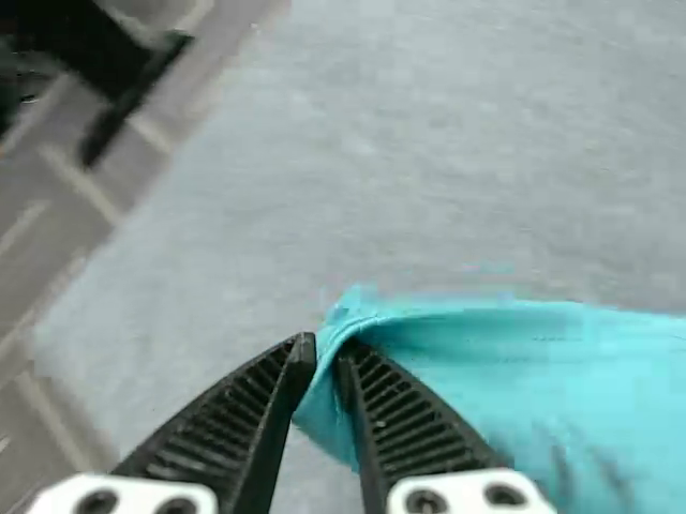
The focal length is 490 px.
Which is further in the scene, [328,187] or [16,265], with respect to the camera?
[16,265]

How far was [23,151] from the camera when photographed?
146.1cm

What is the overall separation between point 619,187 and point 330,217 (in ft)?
0.615

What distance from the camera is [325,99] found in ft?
1.234

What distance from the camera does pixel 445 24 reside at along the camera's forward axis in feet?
1.188

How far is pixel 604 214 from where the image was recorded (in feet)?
1.002

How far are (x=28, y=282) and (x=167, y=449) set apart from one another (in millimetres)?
1474

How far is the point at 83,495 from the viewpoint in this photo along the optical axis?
0.071 meters

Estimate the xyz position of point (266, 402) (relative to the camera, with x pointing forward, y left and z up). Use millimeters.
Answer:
(103, 14, -32)

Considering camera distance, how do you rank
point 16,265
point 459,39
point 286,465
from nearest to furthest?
1. point 286,465
2. point 459,39
3. point 16,265

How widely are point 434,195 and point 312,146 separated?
0.101 metres

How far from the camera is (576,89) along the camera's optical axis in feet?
1.072

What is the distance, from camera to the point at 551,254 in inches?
12.13

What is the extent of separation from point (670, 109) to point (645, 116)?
0.015m

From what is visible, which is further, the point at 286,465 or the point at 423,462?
the point at 286,465

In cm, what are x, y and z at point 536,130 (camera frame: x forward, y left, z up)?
(32.8, -13.7, 8.2)

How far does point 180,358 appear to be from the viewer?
0.360 meters

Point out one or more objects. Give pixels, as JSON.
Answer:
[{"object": "teal shirt", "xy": [513, 364]}]
